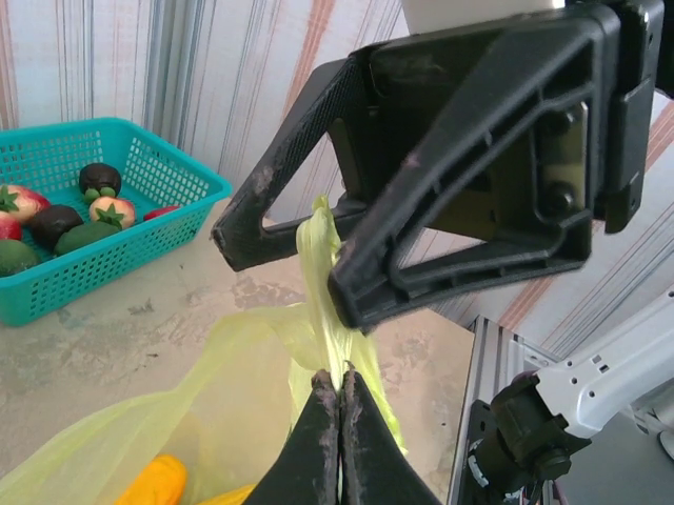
The depth offset of pixel (251, 467) relative to the handle at (321, 274) is 298mm.
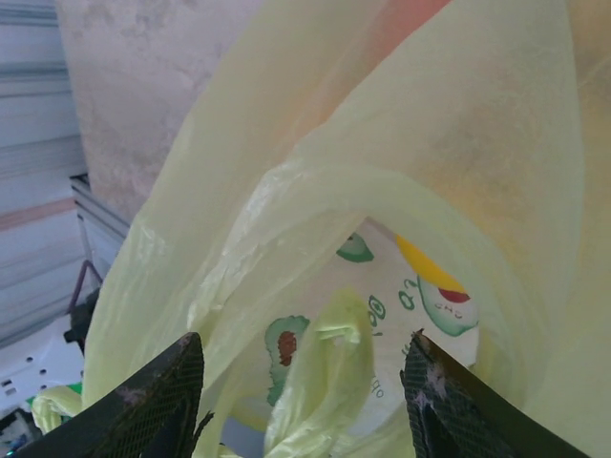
The depth offset of pixel (24, 223) relative to pixel (549, 387) is 424mm.
